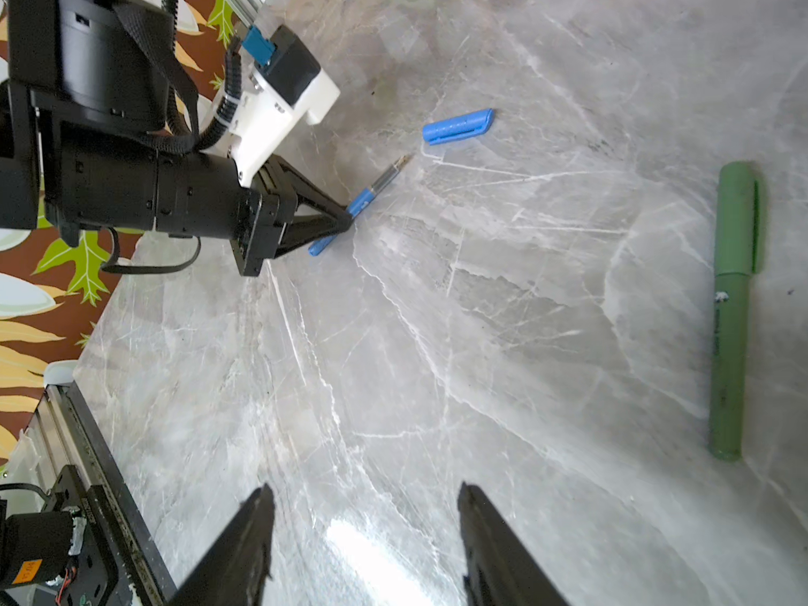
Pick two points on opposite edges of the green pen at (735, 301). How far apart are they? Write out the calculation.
Actual span ≈ 13.8 cm
Opposite edges: (727, 460), (743, 161)
Apparent span = sqrt((743 - 727)^2 + (460 - 161)^2) = 299 px
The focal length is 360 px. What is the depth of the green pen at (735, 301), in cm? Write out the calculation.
Distance from the camera = focal length * actual span / apparent span = 360 * 13.8 / 299 = 16.6 cm
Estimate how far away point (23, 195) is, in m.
0.188
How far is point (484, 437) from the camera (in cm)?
21.8
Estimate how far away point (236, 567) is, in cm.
6.9
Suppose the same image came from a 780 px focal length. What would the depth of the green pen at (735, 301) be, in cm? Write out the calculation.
Distance from the camera = focal length * actual span / apparent span = 780 * 13.8 / 299 = 36.0 cm
